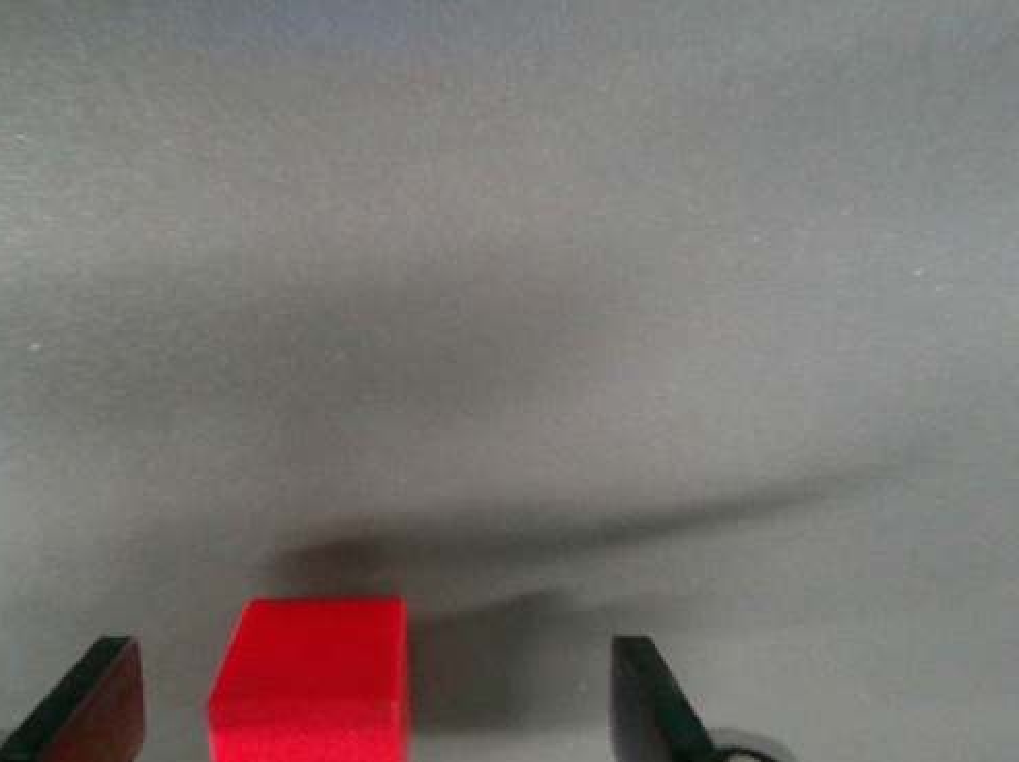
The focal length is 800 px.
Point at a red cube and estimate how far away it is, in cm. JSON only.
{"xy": [309, 701], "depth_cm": 14.2}
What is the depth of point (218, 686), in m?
0.146
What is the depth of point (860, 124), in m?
0.146
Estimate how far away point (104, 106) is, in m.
0.147
